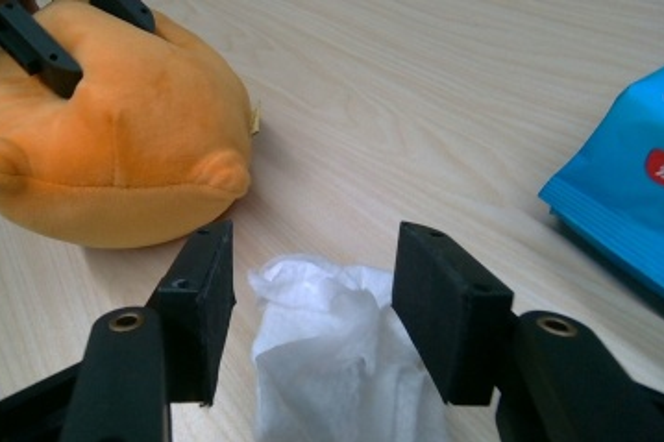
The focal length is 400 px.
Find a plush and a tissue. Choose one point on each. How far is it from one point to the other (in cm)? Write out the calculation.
Plush: pixel (115, 139), depth ≈ 15.7 cm
Tissue: pixel (328, 313), depth ≈ 14.5 cm
Gap across the image ≈ 10.4 cm
Depth gap = 15.7 - 14.5 = 1.2 cm
Distance = √(gap across the image² + depth gap²) = √(10.4² + 1.2²) = 10.5 cm
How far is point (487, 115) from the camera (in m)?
0.232
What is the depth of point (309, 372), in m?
0.116
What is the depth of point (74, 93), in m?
0.158
